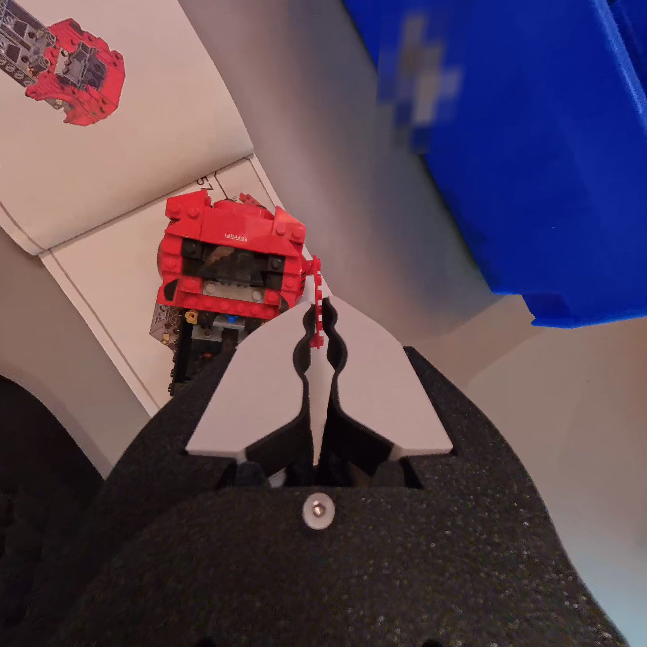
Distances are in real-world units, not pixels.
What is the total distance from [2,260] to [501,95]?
24.8 cm

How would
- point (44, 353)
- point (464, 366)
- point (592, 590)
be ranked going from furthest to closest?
point (592, 590), point (464, 366), point (44, 353)

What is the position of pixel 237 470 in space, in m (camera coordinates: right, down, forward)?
(-0.019, 0.033, 0.060)

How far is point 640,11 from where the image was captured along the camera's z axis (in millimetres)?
185

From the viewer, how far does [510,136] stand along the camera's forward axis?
115 mm

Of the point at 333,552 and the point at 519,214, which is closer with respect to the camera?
the point at 333,552

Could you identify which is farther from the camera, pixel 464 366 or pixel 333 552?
pixel 464 366

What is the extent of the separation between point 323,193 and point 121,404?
171 mm

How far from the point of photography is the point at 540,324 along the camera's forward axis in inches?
6.00

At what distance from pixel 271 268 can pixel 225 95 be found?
94mm

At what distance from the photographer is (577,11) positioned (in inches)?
3.04

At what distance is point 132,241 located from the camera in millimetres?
150

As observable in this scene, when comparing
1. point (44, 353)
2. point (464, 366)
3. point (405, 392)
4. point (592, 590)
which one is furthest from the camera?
point (592, 590)

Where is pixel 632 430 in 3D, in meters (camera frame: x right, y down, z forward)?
(0.248, 0.086, 0.217)

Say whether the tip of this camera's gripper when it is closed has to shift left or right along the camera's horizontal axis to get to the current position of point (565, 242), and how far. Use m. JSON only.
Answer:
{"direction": "right", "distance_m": 0.105}

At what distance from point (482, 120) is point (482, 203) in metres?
0.040

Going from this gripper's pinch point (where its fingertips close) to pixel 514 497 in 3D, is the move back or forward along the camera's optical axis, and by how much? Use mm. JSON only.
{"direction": "back", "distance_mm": 89}

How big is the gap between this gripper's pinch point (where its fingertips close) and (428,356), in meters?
0.091

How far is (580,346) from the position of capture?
0.676 feet

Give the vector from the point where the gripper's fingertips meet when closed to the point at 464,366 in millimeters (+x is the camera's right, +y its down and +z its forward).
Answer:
(100, 40, 47)

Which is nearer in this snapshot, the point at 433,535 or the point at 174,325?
the point at 433,535

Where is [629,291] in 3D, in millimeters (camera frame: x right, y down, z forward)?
(117, -12, 104)

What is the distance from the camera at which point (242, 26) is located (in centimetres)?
15.7

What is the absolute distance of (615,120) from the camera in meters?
0.082

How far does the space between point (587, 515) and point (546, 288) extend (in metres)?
0.207

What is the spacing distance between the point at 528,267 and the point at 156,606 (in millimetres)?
182

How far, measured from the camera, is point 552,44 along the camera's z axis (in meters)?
0.086
